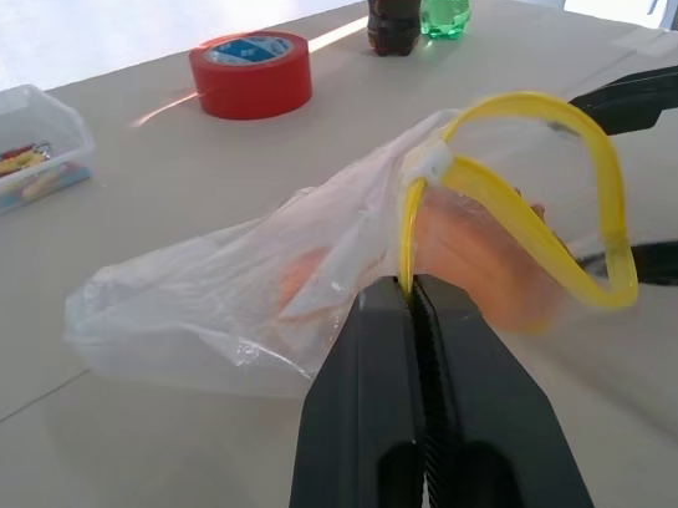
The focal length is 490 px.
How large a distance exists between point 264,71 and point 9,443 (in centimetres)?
32.3

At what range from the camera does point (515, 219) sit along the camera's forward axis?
12.1 cm

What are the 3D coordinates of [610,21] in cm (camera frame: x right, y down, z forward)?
(34.0, -29.1, 59.4)

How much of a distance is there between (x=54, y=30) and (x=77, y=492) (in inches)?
26.86

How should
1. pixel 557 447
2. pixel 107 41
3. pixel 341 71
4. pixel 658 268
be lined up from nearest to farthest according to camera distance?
pixel 557 447 → pixel 658 268 → pixel 341 71 → pixel 107 41

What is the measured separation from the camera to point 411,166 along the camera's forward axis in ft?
0.33

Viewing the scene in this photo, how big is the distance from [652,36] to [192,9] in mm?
645

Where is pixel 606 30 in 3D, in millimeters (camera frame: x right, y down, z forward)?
(321, -269, 570)

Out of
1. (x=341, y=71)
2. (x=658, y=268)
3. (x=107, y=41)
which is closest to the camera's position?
(x=658, y=268)

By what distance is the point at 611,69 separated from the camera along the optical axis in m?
0.48

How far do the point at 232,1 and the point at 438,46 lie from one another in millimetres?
416

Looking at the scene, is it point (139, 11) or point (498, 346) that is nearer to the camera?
point (498, 346)

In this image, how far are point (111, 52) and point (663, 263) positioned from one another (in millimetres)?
768

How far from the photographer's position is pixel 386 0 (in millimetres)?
494

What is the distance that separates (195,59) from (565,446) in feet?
1.50

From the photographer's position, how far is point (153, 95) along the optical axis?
498 millimetres

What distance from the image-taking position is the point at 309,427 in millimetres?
64

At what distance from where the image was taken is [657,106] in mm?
207

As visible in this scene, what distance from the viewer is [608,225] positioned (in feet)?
0.54

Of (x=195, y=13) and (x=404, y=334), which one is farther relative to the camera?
(x=195, y=13)

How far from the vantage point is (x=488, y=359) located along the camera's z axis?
6.9cm

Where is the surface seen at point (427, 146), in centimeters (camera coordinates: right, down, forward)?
(1.9, -2.3, 10.4)

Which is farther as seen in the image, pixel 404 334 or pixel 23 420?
pixel 23 420
